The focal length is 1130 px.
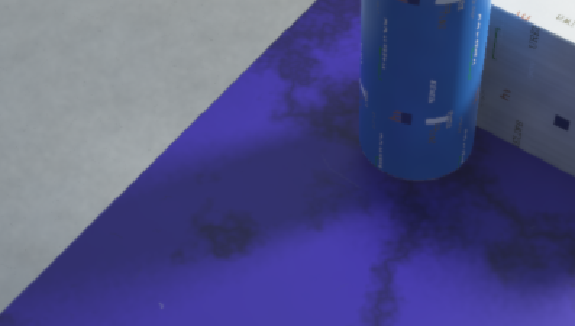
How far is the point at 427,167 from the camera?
499 millimetres

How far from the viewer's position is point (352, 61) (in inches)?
22.30

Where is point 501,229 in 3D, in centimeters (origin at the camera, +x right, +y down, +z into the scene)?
(9.4, 2.9, 49.0)

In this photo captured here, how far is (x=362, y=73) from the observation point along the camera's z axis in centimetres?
48.5

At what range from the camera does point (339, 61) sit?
1.859 ft

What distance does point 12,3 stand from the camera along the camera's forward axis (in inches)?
80.34

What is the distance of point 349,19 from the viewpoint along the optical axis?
58.8 centimetres

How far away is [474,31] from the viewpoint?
1.475ft

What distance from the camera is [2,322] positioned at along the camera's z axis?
1.534ft

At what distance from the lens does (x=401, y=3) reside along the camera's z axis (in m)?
0.435
